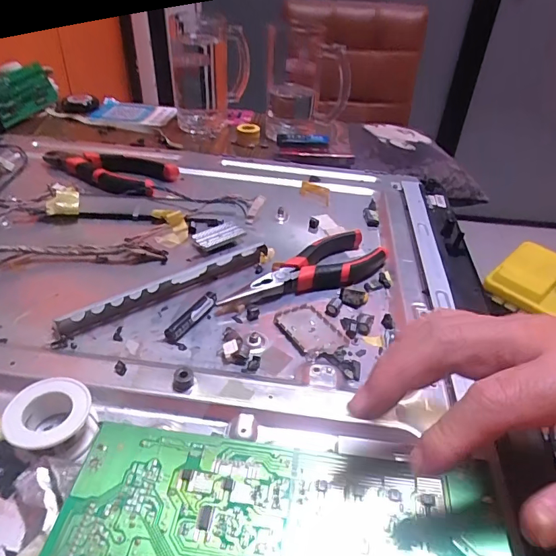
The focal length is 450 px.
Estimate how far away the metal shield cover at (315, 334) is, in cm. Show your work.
Opposite edges: (287, 308), (330, 354)
True size across the line of sight ≈ 4.6 cm
Size in pixels = √((330 - 287)² + (354 - 308)²) = 63 px
Distance from the camera = focal length · true size / size in pixels = 450 · 4.6 / 63 = 32.9 cm
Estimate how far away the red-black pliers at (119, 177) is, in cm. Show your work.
Opposite edges: (43, 160), (179, 171)
True size across the line of sight ≈ 15.3 cm
Size in pixels = √((179 - 43)² + (171 - 160)²) = 136 px
Distance from the camera = focal length · true size / size in pixels = 450 · 15.3 / 136 = 50.6 cm
